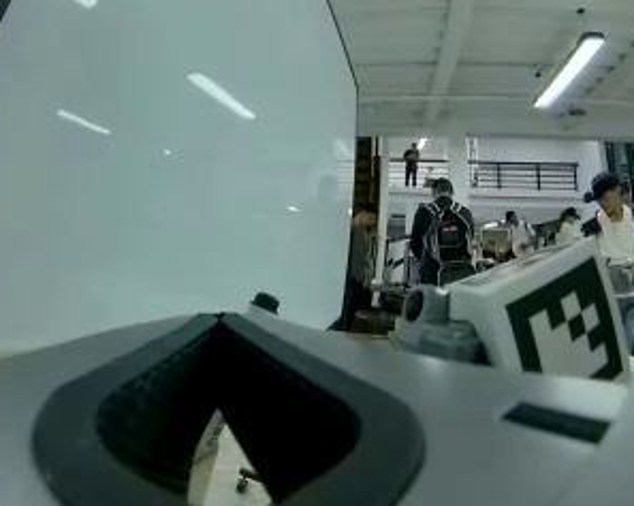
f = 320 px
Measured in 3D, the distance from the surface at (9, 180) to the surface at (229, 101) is 24.2 cm.
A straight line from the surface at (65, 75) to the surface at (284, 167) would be 35.5 cm long.
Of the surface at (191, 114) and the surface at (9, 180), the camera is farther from the surface at (191, 114).
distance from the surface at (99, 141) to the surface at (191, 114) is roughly 10.6 cm
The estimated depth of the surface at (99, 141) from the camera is 16.1 cm.
